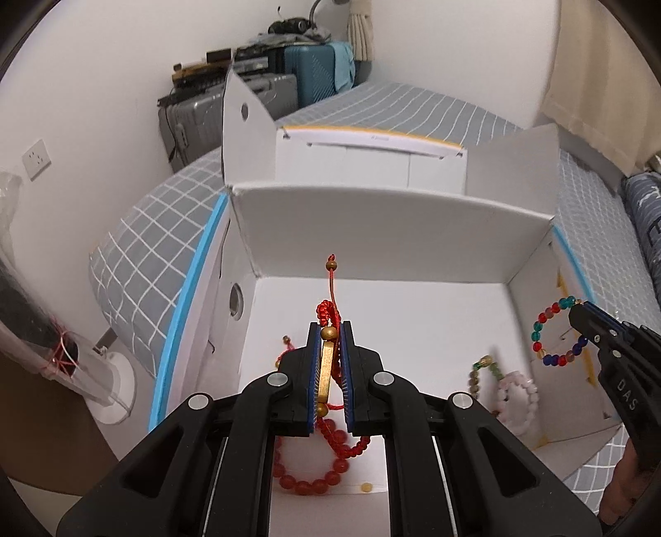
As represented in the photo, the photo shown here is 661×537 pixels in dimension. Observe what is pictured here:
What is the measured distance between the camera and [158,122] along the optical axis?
0.584m

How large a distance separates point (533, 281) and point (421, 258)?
149 mm

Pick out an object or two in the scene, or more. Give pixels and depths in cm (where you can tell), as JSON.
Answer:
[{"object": "gold bar", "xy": [326, 368]}, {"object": "green-brown bead bracelet", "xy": [481, 372]}, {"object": "open white box", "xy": [372, 231], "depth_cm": 22.4}]

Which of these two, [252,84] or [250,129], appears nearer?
[250,129]

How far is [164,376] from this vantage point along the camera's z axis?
0.332 feet

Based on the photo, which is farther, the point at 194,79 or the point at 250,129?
the point at 194,79

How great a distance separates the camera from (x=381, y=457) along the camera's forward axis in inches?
6.73

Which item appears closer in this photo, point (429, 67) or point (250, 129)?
point (250, 129)

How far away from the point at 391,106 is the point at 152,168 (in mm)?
880

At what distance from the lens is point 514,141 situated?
24.7 cm

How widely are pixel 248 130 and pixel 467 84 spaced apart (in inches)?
44.50

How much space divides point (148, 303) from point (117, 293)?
0.078 meters

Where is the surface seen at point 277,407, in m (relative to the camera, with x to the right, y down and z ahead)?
(-0.015, 0.039, 0.065)

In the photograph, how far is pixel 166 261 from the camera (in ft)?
0.947

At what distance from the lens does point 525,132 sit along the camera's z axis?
8.70 inches

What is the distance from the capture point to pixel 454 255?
24.4cm

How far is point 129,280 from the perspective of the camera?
0.271 meters

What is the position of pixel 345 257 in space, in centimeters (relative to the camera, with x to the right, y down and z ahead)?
(1.7, -1.3, 25.2)
